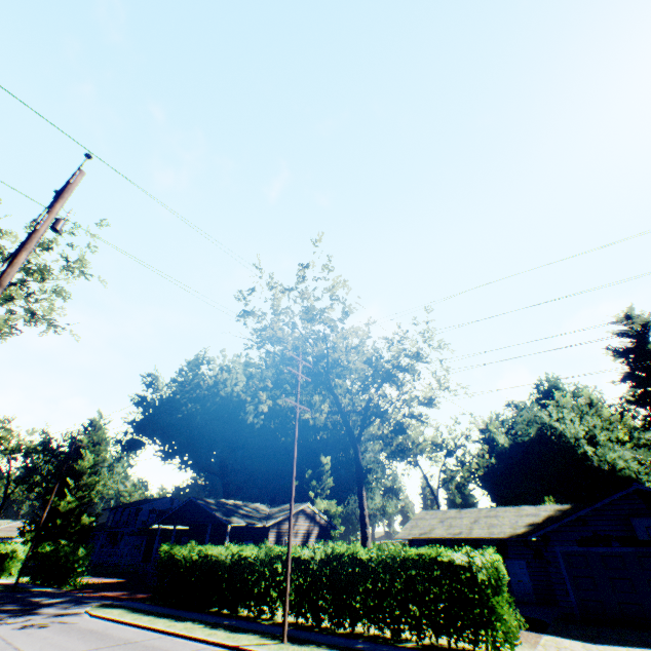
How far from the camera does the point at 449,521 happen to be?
27.1 meters

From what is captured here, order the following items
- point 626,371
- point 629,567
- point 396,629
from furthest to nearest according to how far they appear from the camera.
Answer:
1. point 626,371
2. point 629,567
3. point 396,629

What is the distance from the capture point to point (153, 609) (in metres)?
17.6

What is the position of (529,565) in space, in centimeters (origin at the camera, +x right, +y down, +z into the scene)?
(1348, 1596, 2162)

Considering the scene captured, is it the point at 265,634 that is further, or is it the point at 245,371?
the point at 245,371

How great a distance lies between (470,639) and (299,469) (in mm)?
47495

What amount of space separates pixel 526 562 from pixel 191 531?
1286 inches

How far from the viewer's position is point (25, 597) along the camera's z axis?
21.6 meters

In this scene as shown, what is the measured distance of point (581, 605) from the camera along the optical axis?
16.3 metres

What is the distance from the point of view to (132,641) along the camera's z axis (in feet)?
40.5

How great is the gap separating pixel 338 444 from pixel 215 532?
29559 millimetres

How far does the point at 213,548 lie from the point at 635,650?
1849 cm

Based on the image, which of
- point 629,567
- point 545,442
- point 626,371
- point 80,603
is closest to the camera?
point 629,567

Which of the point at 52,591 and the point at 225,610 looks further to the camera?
the point at 52,591

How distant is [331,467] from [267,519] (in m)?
27.7

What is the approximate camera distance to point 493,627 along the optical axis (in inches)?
413

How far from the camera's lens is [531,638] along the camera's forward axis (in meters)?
13.0

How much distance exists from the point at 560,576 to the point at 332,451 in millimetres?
43642

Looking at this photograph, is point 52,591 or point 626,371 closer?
point 52,591

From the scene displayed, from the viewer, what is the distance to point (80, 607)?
60.1ft

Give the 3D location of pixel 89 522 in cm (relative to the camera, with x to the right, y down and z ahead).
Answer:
(-2901, 2438, 4042)

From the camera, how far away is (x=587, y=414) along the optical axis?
174 ft

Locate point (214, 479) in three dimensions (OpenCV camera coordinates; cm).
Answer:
(-2334, 3246, 6874)
